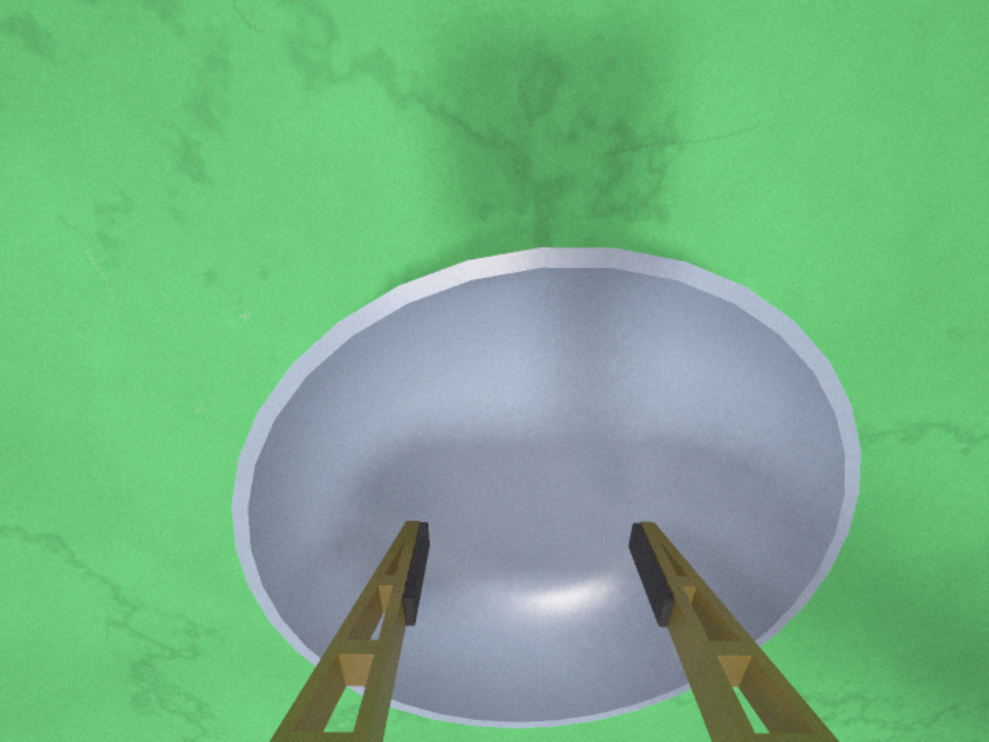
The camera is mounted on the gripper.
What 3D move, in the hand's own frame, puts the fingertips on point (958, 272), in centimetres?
10.2 right, 6.7 up, 1.6 forward
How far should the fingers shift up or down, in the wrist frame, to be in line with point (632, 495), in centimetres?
0.6 up
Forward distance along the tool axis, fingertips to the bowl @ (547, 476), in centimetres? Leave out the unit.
0.8
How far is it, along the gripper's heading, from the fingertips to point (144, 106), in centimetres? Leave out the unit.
0.9
